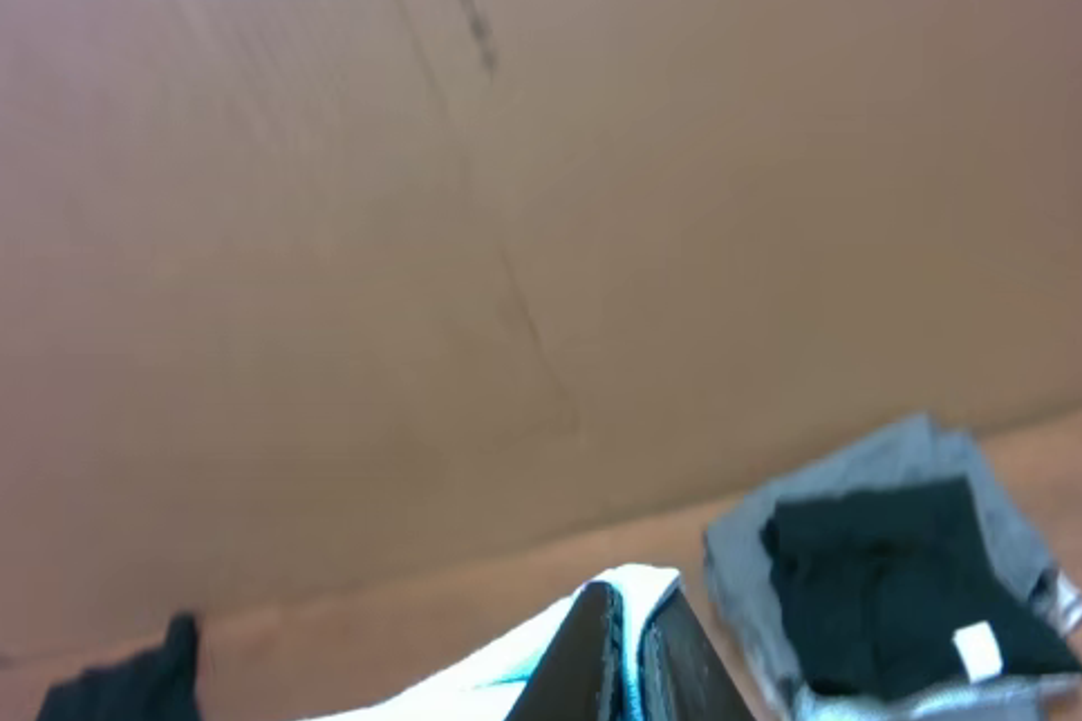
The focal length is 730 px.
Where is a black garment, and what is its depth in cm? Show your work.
Location: (883, 576)
Edge pixels: (906, 488), (934, 683)
Apparent span = sqrt((934 - 906)**2 + (683 - 488)**2) = 197 px
True span ~ 17.0 cm
Distance from the camera = focal length * true span / apparent span = 730 * 17.0 / 197 = 63.0 cm
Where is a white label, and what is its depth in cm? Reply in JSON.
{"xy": [977, 643], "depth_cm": 55.0}
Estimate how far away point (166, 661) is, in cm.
84.8
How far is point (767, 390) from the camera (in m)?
0.79
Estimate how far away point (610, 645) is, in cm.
7.4
